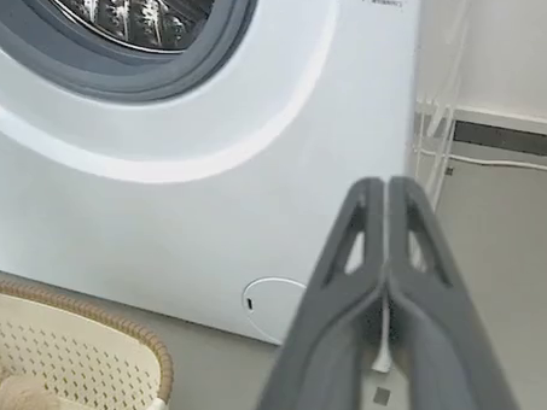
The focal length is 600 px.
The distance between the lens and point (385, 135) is 18.3 inches.
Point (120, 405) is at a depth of 25.6 inches.
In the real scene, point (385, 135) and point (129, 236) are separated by 13.1 inches, point to point.
